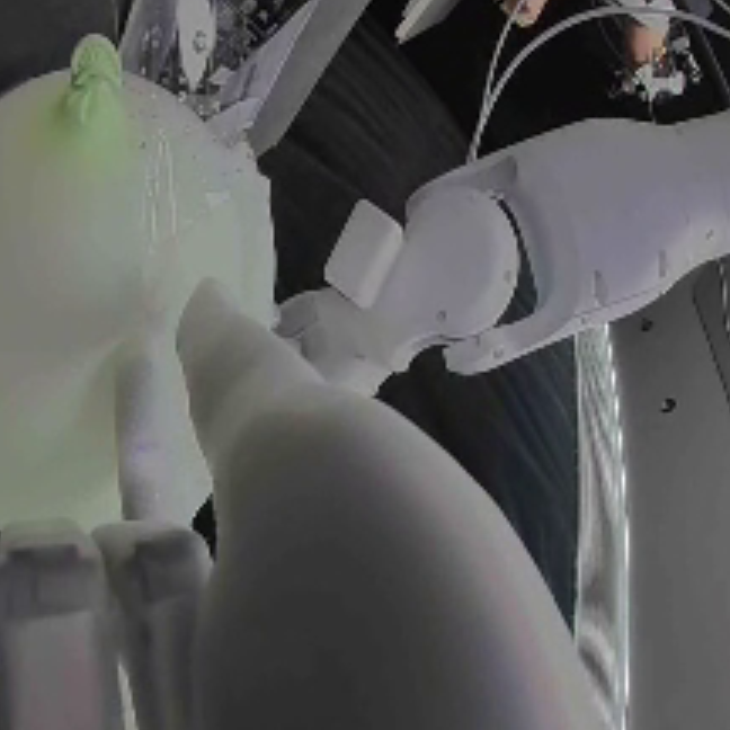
In three-dimensional space, how far apart are pixel (606, 468) and pixel (434, 407)? Round it.
81cm.
What's the distance between pixel (461, 410) and pixel (18, 18)? Round it.
125cm.
Find the depth of pixel (18, 18). Round it.
12cm.
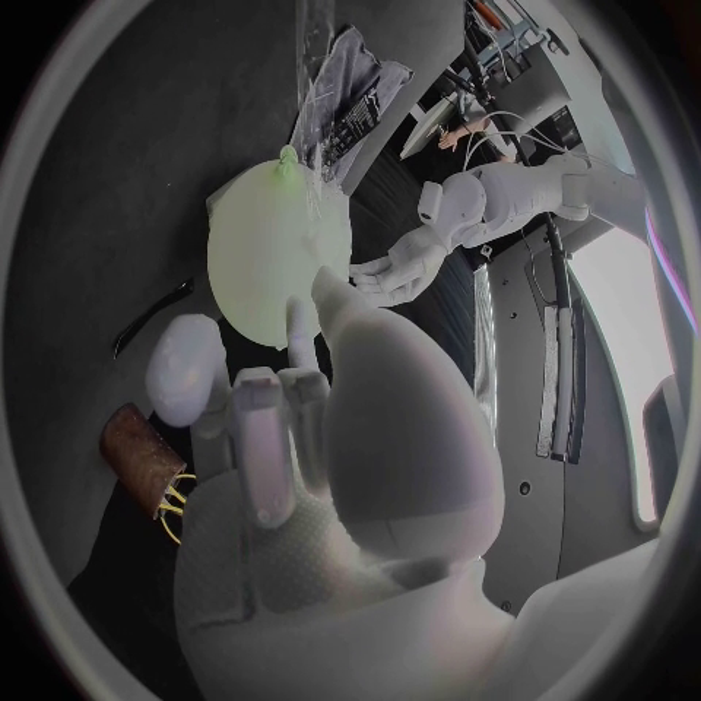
In three-dimensional space, how far apart are pixel (489, 263) and pixel (265, 148)? Round it.
250cm.
What's the distance between pixel (175, 300) and pixel (183, 263)? Round it.
4cm.
Find the depth of pixel (489, 263). Round it.
183cm.
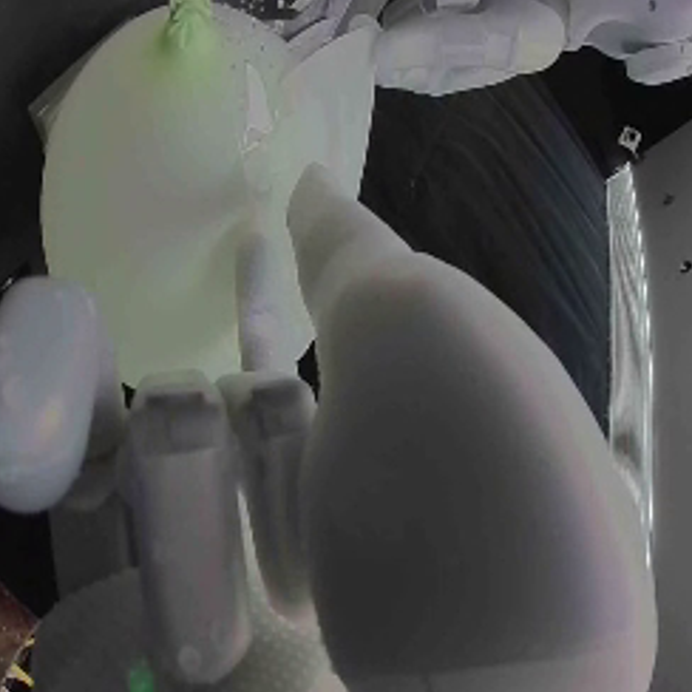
In three-dimensional space, how far apart are pixel (441, 219) and pixel (594, 265)? Round it.
93cm.
What's the distance between pixel (503, 177) and pixel (35, 95)? Round it.
144cm.
Find the depth of pixel (577, 148). Round it.
175cm.
